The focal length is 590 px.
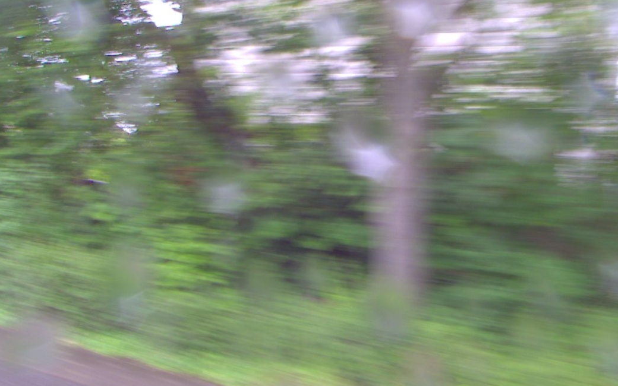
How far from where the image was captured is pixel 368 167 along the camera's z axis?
7.69m

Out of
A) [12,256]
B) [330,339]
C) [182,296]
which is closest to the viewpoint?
[330,339]

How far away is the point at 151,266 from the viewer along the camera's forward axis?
7233 millimetres

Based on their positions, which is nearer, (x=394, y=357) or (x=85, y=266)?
(x=394, y=357)

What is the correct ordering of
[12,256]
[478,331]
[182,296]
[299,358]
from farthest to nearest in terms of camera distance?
[12,256] → [182,296] → [478,331] → [299,358]

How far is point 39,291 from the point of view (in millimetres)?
7083

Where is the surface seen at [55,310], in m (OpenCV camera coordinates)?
(-3.16, 1.41, 7.29)

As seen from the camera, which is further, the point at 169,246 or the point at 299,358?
the point at 169,246

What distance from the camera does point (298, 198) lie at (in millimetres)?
7214

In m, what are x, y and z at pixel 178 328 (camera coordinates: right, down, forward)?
(-1.57, 1.57, 6.98)

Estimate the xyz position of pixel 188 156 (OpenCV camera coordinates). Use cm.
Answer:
(-156, -44, 780)

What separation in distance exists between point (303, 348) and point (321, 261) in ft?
7.45

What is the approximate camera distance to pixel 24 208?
9545 millimetres

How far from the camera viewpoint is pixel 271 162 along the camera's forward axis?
8.05 meters

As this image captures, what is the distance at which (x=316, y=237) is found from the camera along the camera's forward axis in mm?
7347

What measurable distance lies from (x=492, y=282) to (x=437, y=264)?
739 mm

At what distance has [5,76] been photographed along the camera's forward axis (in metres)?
7.71

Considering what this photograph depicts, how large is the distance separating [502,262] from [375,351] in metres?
1.98

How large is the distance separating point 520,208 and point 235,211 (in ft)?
11.1

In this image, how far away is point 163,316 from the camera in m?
6.28

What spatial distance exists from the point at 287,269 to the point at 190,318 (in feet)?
9.26

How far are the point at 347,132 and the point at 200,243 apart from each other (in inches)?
106

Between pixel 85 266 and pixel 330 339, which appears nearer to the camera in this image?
pixel 330 339
